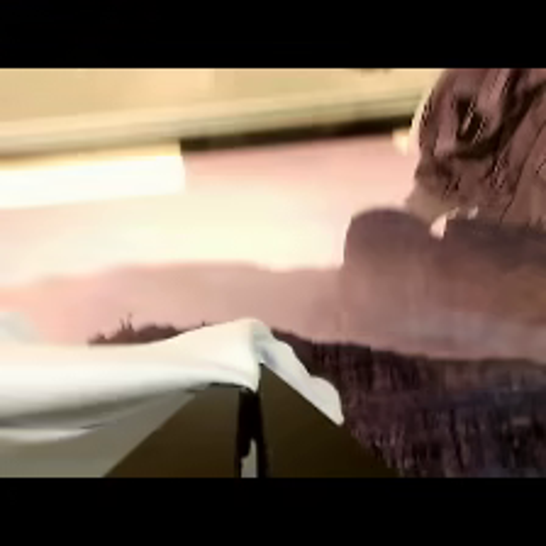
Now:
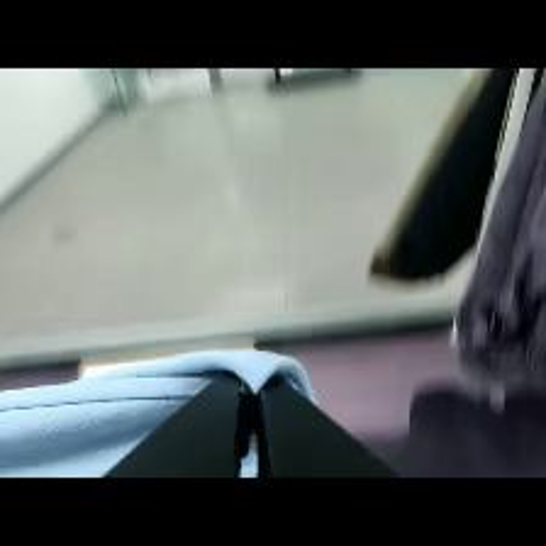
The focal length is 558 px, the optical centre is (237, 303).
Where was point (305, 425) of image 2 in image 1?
on the gripper
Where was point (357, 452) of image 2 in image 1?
on the gripper
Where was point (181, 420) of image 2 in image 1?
on the gripper
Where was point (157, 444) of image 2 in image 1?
on the gripper
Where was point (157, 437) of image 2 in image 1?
on the gripper
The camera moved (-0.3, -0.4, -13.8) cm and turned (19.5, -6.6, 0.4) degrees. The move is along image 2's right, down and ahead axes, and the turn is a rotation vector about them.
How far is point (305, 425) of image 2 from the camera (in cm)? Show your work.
Match in image 1: it moves with the camera, so can't triangulate
Estimated depth ≈ 14.9 cm
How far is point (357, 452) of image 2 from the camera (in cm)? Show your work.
Match in image 1: it moves with the camera, so can't triangulate
Estimated depth ≈ 13.8 cm
